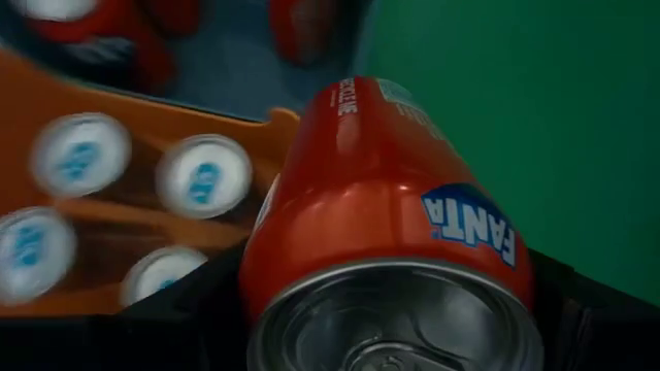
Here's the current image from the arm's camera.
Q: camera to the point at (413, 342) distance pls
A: 7.2 cm
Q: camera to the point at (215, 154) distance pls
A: 20.7 cm
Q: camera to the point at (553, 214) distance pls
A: 33.9 cm
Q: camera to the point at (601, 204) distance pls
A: 34.2 cm
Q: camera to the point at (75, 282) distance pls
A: 21.9 cm
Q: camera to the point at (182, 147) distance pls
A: 20.7 cm
